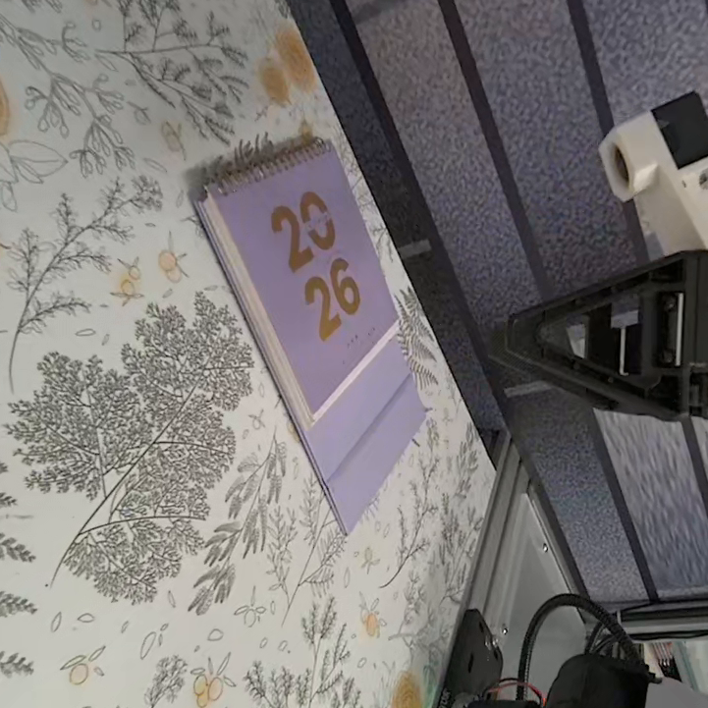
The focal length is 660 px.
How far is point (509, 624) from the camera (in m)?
0.635
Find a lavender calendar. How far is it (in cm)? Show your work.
Position in the image: (280, 213)
Edge pixels: (257, 162), (394, 464)
Span in the image = √((394 − 257)² + (464 − 162)²) = 332 px
True span ≈ 21.7 cm
Depth = focal length × true span ÷ span in the image = 660 × 21.7 ÷ 332 = 43.1 cm
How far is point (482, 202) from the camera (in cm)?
60.1
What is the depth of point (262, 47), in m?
0.448
